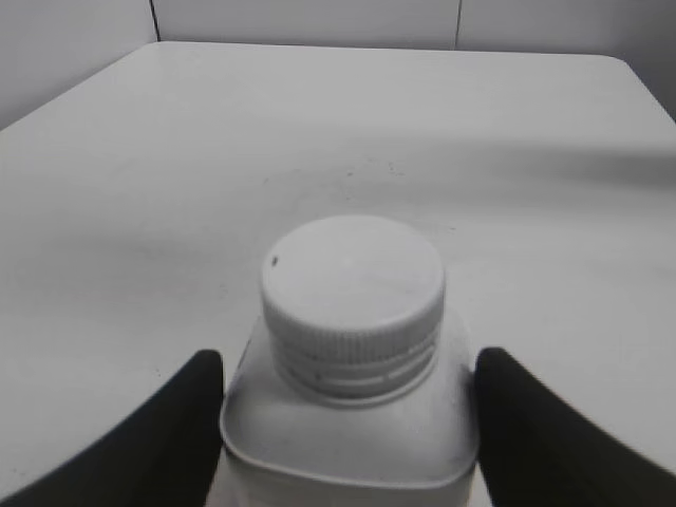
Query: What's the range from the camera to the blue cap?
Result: The camera can't see the blue cap from here.
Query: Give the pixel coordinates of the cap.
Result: [354, 288]
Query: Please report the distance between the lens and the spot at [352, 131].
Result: 44.2 centimeters
